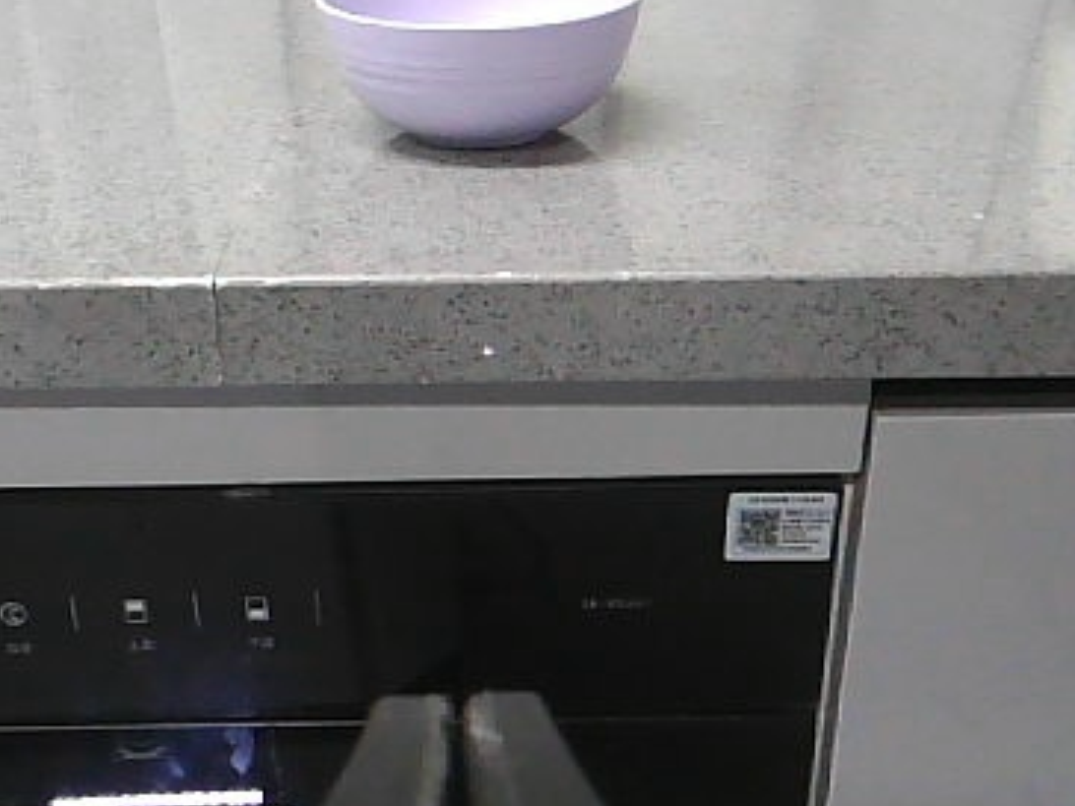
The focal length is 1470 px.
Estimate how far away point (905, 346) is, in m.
0.49
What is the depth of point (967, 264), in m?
0.49
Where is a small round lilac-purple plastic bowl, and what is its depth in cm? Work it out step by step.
Position in the image: (479, 54)
Endpoints: (338, 53), (624, 53)
Size in pixels = 624 − 338 = 286 px
Physical size ≈ 11.4 cm
Distance from the camera = focal length × physical size ÷ size in pixels = 1470 × 11.4 ÷ 286 = 58.6 cm
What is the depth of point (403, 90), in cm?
57.7
